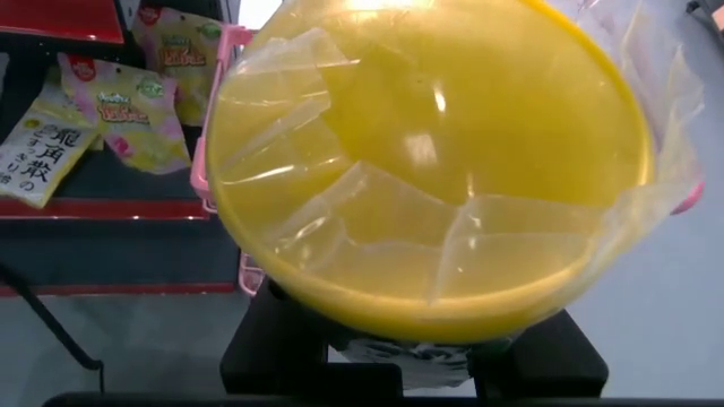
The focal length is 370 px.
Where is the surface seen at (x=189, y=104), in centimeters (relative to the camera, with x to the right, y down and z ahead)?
(-32.2, -19.0, 69.5)

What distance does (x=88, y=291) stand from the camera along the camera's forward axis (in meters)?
0.957

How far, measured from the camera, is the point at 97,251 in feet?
3.211

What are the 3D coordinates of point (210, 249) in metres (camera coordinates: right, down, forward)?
(-0.416, 0.118, 1.030)

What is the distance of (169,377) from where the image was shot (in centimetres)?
98.4

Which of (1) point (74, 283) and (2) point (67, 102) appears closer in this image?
(2) point (67, 102)

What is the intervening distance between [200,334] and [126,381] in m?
0.201

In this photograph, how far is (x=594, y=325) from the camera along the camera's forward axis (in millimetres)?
1341

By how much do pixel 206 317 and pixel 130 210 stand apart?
492 mm

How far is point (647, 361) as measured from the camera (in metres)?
1.301

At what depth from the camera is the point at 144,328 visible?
1016 millimetres

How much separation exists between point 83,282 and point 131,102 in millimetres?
629

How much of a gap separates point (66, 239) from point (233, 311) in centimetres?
47.0

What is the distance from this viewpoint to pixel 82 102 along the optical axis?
576 millimetres

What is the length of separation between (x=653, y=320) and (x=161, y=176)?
1670mm

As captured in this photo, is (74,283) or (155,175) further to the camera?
(74,283)

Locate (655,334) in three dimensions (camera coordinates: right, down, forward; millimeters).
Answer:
(1064, 462, 1365)

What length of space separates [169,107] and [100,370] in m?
0.778

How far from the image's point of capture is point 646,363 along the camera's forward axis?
1.301m

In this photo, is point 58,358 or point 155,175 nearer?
point 155,175

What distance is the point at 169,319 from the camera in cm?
103.6
